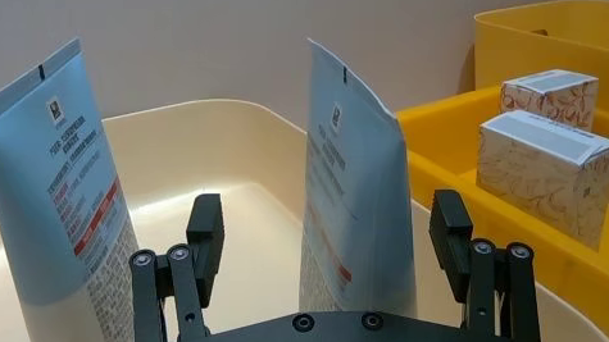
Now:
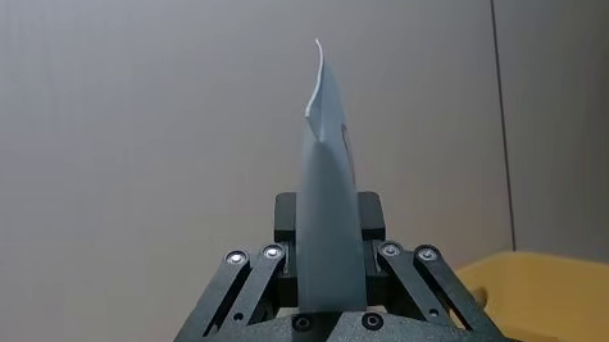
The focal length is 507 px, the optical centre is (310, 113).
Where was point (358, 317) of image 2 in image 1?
on the gripper
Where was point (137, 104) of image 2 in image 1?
out of view
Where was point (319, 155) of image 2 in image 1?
moved
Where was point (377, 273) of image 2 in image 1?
on the gripper
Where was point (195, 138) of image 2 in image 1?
out of view
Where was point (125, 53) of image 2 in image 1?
out of view
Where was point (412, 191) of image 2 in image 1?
out of view
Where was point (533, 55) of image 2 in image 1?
out of view
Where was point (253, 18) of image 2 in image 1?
out of view
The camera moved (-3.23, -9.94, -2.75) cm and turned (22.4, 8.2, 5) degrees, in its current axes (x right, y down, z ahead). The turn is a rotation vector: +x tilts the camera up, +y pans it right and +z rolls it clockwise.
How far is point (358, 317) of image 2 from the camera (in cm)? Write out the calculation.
Same point in image 1: it moves with the camera, so can't triangulate
Estimated depth ~ 13.1 cm
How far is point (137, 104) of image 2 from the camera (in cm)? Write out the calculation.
Same point in image 1: out of view, so can't triangulate
Estimated depth ~ 38.1 cm
